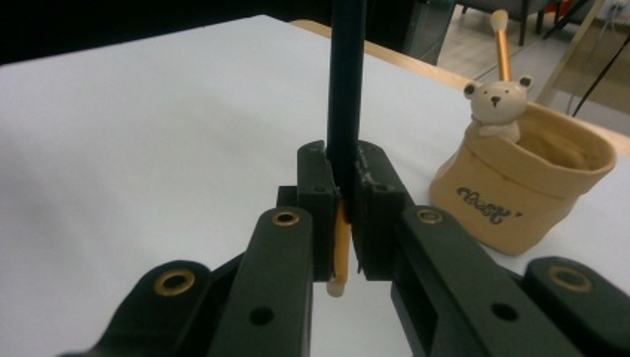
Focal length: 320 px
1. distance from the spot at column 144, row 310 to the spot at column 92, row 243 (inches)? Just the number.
7.3
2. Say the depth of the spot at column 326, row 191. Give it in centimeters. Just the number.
8.2
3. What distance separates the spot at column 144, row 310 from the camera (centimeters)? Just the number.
5.2
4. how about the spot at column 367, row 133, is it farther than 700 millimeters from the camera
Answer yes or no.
no
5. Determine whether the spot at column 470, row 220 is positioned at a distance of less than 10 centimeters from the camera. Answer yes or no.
no
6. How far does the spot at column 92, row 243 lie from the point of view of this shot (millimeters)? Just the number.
200
